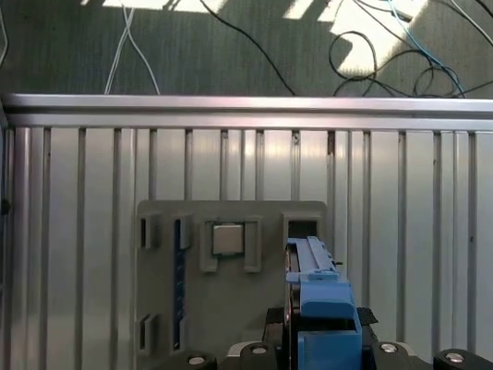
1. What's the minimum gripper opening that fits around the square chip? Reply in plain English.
The square chip: about 3 centimeters.
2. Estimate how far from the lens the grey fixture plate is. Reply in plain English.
Approximately 40 centimeters.
